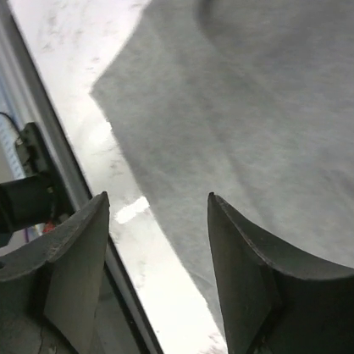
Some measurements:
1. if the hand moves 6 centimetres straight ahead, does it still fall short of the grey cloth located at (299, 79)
yep
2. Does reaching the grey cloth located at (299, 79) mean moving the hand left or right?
For the grey cloth located at (299, 79), it's right.
